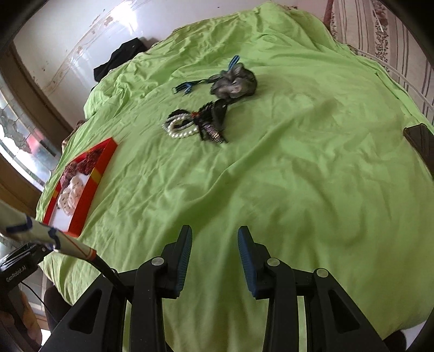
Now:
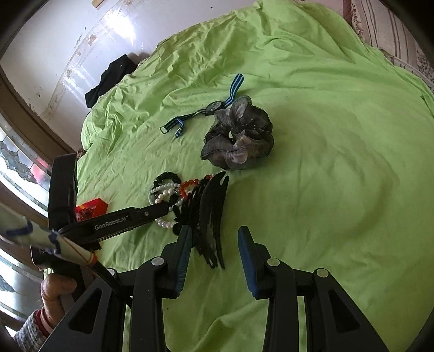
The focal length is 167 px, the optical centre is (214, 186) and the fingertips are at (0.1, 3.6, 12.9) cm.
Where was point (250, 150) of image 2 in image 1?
[243, 84]
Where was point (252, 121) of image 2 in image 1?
[245, 75]
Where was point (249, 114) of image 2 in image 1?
[243, 72]
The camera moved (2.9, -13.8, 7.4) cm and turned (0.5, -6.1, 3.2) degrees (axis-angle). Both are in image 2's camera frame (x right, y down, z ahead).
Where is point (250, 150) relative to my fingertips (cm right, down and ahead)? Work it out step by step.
Same point in image 1: (243, 84)
Lens distortion: too large to triangulate
Depth ~ 16.0 cm
Right of the camera ~ 3.6 cm
Down from the camera ~ -3.6 cm
Offset = (right, down, depth) - fingertips = (3.6, -3.6, 16.0) - (0.1, 3.6, 12.9) = (3.5, -7.2, 3.1) cm
Between the fingers? no
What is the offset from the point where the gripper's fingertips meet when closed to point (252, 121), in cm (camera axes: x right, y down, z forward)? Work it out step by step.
Same point in image 1: (245, 75)
Lens distortion: too large to triangulate
Depth ~ 18.5 cm
Right of the camera ~ 4.6 cm
Down from the camera ~ -7.9 cm
Offset = (right, down, depth) - fingertips = (4.6, -7.9, 18.5) - (0.1, 3.6, 12.9) = (4.5, -11.5, 5.6) cm
Between the fingers? no
